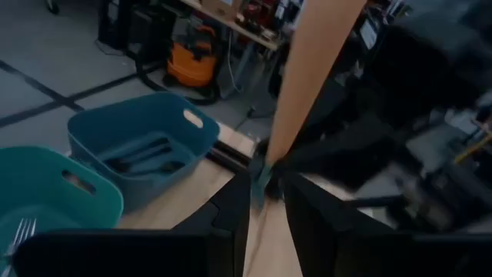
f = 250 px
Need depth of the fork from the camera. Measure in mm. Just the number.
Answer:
367
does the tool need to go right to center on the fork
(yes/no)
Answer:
no
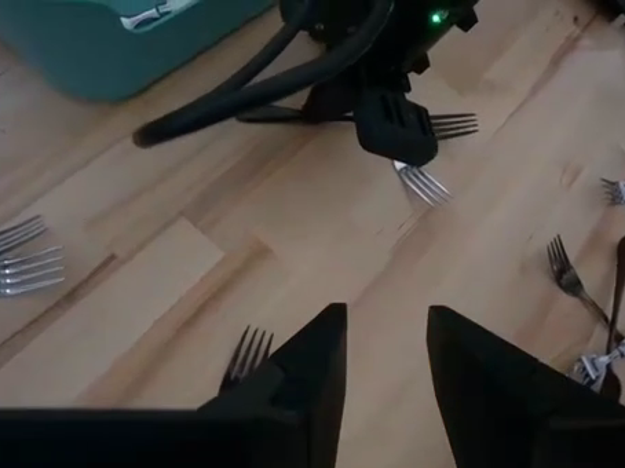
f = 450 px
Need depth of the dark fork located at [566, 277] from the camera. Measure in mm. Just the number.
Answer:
406
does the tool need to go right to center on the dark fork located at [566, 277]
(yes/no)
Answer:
yes
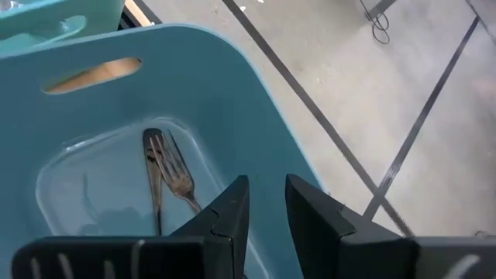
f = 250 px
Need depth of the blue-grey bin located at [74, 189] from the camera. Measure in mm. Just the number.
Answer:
212
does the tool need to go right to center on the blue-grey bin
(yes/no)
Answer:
no
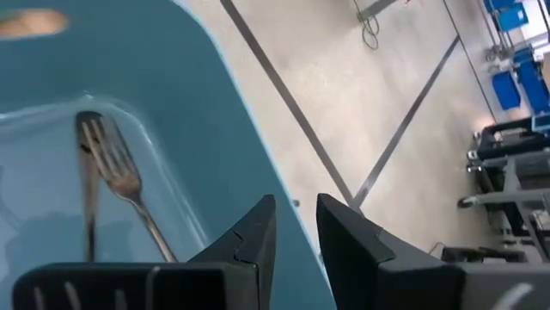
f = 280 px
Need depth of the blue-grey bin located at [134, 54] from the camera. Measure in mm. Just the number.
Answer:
189
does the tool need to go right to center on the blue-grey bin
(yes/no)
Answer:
no
